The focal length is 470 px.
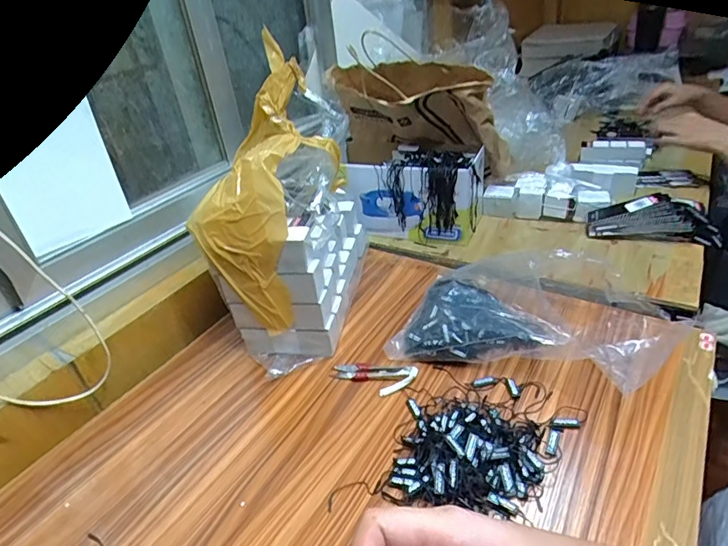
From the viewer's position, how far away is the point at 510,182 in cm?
88.3

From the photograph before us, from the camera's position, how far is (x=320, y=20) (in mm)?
914

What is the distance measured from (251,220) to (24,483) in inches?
14.87

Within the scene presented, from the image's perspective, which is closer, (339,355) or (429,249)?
(339,355)

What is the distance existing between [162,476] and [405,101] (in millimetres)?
615

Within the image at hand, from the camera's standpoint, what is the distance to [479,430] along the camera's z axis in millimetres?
476

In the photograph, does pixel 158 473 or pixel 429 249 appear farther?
pixel 429 249

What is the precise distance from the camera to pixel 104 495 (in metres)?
0.489

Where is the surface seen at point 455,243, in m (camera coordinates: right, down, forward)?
(0.157, -0.051, 0.805)

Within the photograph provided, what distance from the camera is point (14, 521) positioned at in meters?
0.482

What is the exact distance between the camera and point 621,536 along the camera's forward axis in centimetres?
40.4

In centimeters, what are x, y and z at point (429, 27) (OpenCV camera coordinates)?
(16.3, -61.1, 117.2)

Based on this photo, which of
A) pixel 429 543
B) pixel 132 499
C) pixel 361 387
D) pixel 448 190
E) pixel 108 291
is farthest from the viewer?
pixel 448 190

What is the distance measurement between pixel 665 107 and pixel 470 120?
625 millimetres

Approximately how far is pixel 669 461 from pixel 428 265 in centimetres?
42.3

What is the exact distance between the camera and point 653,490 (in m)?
0.431

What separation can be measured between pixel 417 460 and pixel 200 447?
0.242m

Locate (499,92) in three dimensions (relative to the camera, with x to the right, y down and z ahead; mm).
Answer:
(258, -342, 894)

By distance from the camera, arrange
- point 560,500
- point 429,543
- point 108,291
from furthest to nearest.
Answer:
point 108,291 → point 560,500 → point 429,543

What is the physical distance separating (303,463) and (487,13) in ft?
2.895

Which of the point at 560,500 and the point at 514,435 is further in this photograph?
the point at 514,435

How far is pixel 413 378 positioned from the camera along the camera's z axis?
0.571 metres

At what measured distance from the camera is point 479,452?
0.462 meters
